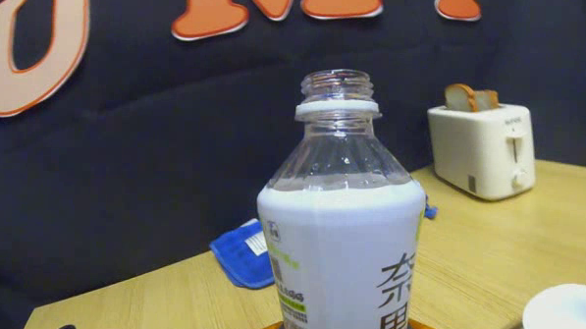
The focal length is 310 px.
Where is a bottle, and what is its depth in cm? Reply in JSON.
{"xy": [339, 197], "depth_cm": 8.9}
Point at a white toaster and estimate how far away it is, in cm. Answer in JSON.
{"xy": [483, 138], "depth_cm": 45.0}
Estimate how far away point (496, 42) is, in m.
0.614
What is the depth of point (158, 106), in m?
0.353
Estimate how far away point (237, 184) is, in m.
0.446
